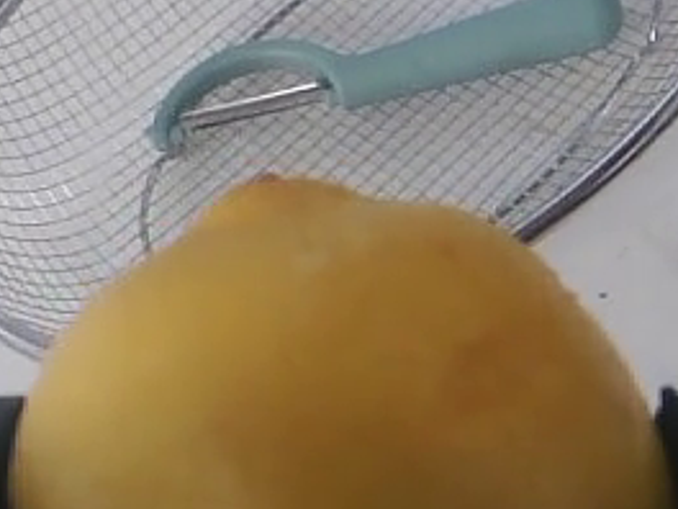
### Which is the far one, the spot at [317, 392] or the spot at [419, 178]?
The spot at [419, 178]

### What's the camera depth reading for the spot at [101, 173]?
42.6 centimetres

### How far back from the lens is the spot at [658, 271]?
37.8 centimetres

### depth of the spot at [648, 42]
41.7 centimetres

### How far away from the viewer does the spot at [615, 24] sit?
40.7 centimetres

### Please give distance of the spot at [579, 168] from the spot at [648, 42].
5.8 centimetres

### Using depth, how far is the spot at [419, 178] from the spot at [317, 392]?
30.9 centimetres

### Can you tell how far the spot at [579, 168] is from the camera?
39.3 centimetres

